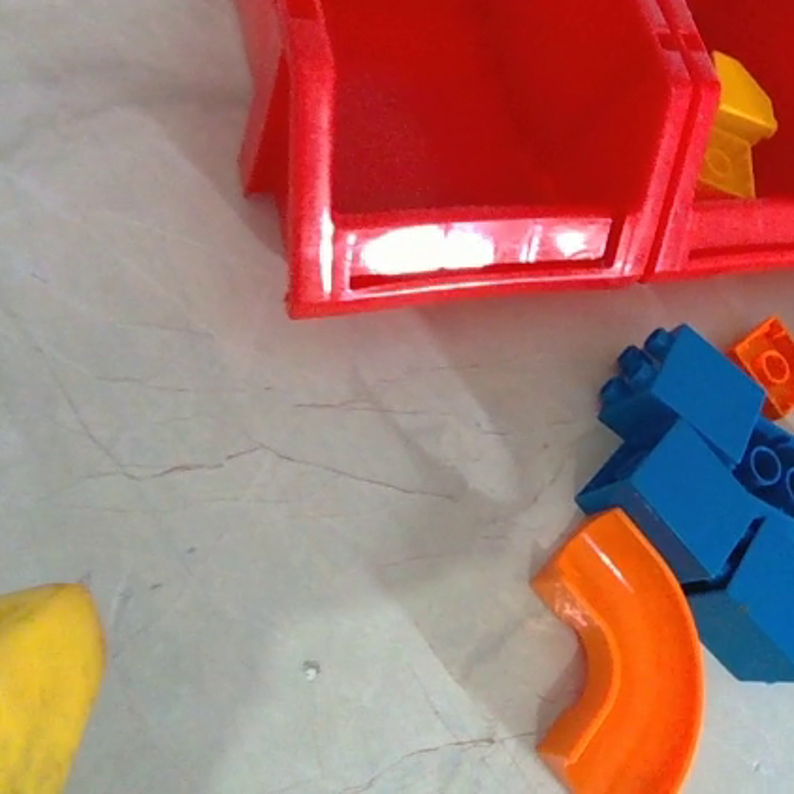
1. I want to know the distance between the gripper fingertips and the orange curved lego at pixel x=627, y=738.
That's about 141 millimetres.
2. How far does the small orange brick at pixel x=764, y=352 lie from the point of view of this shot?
285 millimetres.
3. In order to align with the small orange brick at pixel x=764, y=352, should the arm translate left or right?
right
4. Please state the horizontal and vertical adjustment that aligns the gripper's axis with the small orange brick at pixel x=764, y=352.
It's 116 millimetres to the right and 56 millimetres down.
